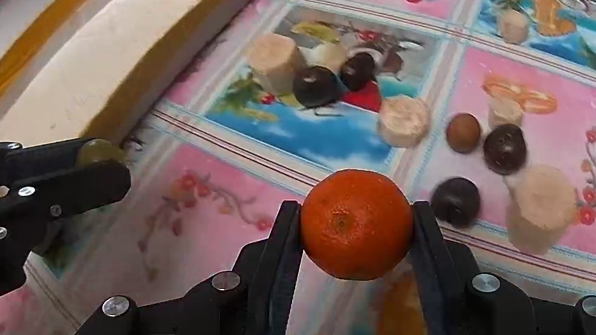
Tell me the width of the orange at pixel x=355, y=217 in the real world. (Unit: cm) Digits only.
3.3
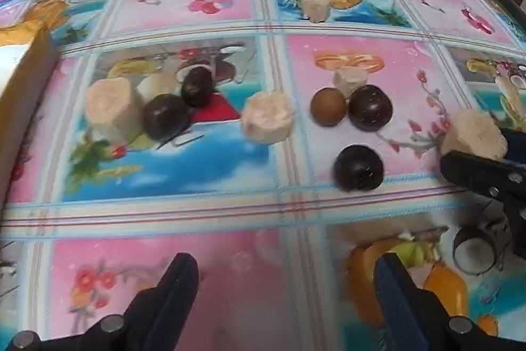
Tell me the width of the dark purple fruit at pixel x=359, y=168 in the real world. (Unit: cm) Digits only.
2.6
